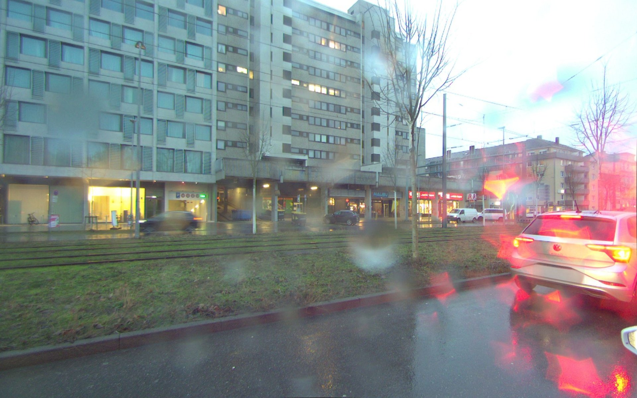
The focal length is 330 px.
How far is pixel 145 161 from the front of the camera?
32.9 metres

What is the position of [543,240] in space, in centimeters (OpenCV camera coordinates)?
(354, 61, 519)

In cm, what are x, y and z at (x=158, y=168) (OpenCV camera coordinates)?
(-1661, -318, 3341)

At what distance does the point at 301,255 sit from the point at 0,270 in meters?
6.01

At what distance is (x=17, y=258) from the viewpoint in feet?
24.5

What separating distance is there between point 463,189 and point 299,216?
3669 cm

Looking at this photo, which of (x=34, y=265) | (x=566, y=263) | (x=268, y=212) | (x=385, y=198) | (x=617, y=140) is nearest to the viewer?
(x=566, y=263)

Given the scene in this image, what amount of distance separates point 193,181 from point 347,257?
3277 centimetres

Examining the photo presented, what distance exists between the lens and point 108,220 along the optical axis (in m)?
32.9

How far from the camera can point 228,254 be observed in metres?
8.18

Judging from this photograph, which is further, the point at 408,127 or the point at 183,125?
the point at 183,125

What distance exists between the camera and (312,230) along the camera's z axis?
17.4 meters

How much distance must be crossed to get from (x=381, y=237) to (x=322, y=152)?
149 ft

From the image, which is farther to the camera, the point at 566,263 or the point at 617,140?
the point at 617,140

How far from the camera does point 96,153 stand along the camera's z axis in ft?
102

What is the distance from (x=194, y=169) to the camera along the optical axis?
37.3 metres

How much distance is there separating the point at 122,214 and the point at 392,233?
29283 millimetres

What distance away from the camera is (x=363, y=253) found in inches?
352

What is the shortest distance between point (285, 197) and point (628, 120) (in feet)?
127

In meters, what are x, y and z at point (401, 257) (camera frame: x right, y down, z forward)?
(1.91, 1.27, 7.75)

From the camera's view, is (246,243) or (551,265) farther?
(246,243)

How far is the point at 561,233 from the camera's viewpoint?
5.02 meters

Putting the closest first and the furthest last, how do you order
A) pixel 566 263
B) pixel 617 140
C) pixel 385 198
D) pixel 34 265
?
1. pixel 566 263
2. pixel 34 265
3. pixel 617 140
4. pixel 385 198
